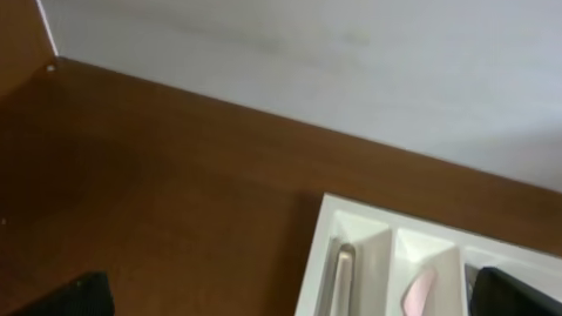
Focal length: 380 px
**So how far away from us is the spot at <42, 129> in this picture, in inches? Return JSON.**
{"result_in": 23.3}

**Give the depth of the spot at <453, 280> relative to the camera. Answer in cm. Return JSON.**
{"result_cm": 43.2}

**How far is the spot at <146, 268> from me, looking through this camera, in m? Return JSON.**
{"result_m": 0.454}

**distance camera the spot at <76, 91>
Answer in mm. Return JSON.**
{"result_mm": 657}

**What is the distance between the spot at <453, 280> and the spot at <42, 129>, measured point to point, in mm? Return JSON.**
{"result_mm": 614}

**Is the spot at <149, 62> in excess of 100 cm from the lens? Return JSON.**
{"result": false}

